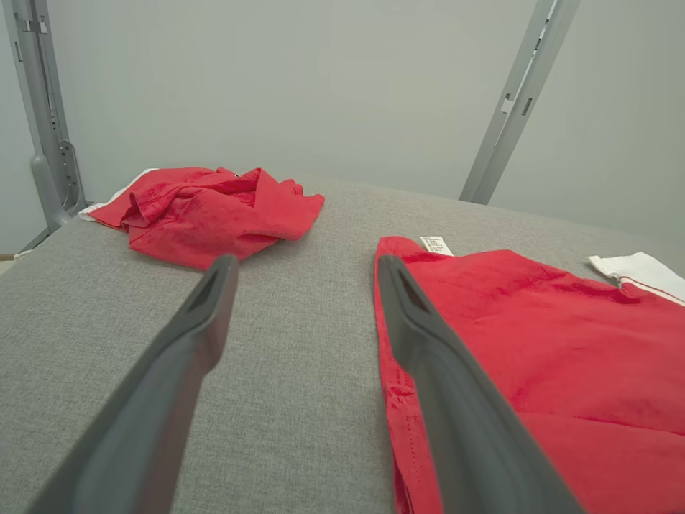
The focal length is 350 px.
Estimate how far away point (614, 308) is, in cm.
31.9
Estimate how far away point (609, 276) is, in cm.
37.5
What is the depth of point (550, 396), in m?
0.233
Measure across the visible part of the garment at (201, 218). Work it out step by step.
True size ≈ 23.1 cm
Edge pixels: (95, 218), (315, 218)
Size in pixels = 315 - 95 = 220 px
